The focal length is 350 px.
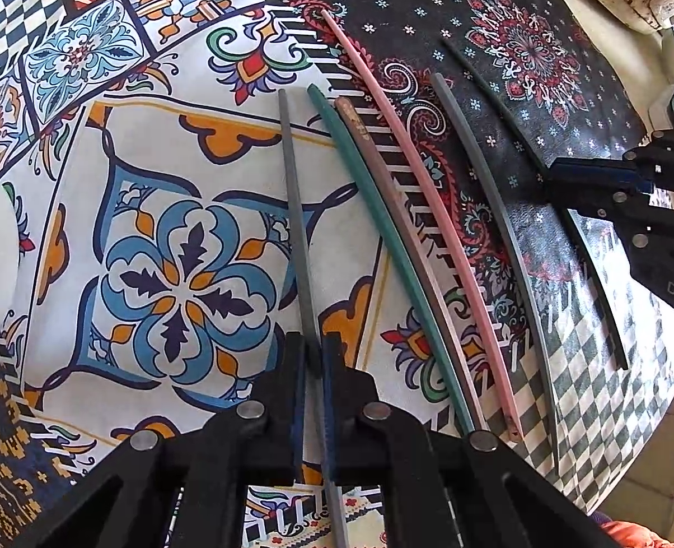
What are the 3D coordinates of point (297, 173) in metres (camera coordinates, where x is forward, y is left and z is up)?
(0.131, 0.015, 0.040)

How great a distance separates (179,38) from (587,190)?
20.4cm

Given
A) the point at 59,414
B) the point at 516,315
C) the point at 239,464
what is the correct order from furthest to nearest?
the point at 516,315 → the point at 59,414 → the point at 239,464

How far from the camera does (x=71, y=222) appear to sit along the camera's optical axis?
0.110m

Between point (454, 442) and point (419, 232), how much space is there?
0.089 meters

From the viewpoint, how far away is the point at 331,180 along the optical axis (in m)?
0.134

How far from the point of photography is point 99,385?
0.112 m

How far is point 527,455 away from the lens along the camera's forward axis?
151mm

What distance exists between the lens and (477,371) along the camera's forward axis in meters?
0.145

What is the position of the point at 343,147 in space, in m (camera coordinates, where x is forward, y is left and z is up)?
(0.132, -0.003, 0.051)

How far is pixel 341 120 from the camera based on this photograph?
13.1 cm

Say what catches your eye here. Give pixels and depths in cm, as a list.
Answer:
- grey chopstick (296, 232): 13.0 cm

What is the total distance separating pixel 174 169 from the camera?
121mm

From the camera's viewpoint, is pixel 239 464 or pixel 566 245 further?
pixel 566 245

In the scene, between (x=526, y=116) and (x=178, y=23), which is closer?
(x=178, y=23)

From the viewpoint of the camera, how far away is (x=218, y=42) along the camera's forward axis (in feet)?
0.407

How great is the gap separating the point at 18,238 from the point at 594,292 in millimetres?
303

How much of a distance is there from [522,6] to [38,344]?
0.354 m
